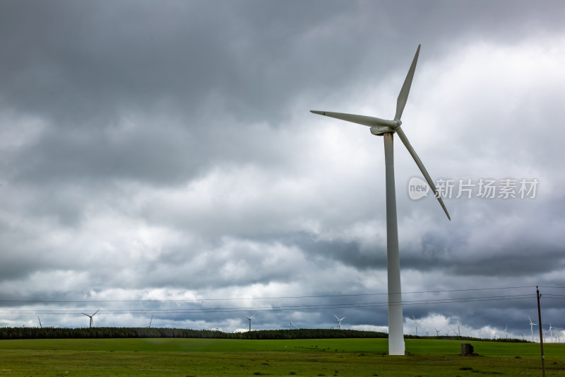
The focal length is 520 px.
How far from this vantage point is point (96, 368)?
6925cm

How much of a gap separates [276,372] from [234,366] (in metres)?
14.1

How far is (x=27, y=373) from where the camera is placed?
59.4 metres

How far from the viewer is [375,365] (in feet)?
249

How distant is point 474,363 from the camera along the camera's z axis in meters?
79.5

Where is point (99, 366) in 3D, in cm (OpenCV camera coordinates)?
(-2537, 2473, 7219)

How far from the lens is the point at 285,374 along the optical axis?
59.5 metres

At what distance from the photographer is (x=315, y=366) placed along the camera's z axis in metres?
74.6

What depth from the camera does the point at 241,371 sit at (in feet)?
209

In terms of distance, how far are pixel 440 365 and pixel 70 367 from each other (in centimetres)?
5263

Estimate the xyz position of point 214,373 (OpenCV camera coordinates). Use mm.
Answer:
(-8010, 21748, 61062)

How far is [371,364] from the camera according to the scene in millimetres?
77375

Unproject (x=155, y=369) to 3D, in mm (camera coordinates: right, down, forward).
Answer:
(-16655, 23621, 67875)

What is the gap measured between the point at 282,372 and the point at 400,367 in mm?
18959

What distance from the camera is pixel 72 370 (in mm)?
63531
